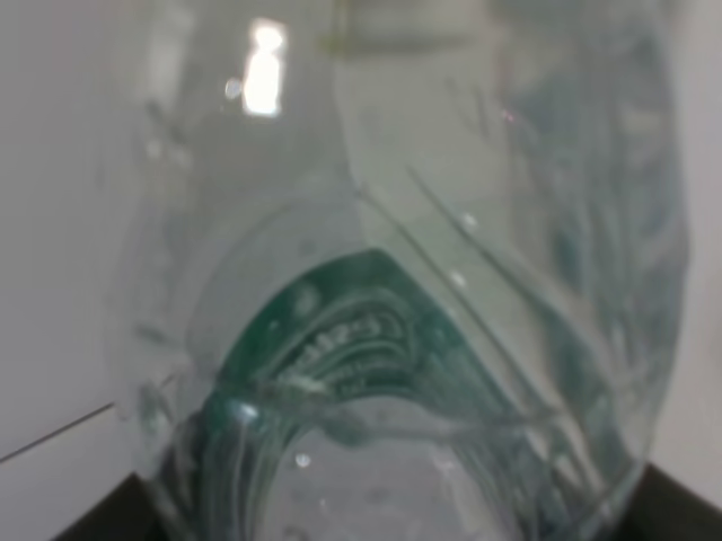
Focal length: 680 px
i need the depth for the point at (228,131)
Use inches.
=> approx. 12.6 inches
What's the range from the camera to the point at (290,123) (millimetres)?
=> approx. 324 millimetres
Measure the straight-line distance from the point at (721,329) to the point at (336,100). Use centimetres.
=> approx. 19.9 centimetres
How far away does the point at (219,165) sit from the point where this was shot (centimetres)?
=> approx. 31.8 centimetres
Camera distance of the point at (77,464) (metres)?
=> approx. 0.332 metres
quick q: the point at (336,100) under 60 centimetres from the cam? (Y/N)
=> Y
